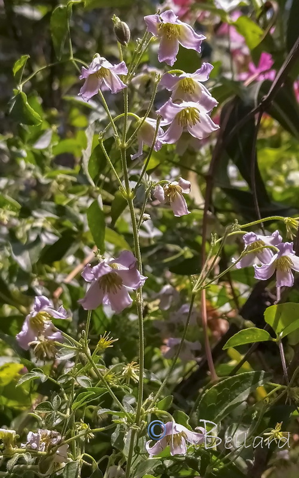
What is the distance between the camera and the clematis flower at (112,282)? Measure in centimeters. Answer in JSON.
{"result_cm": 33.2}
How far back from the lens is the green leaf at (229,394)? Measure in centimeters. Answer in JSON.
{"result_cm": 36.5}
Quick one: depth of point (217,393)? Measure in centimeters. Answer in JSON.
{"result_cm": 36.7}
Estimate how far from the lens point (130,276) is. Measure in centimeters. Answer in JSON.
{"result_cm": 32.2}
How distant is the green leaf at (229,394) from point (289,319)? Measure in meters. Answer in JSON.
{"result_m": 0.047}
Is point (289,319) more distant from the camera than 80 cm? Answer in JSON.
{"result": false}
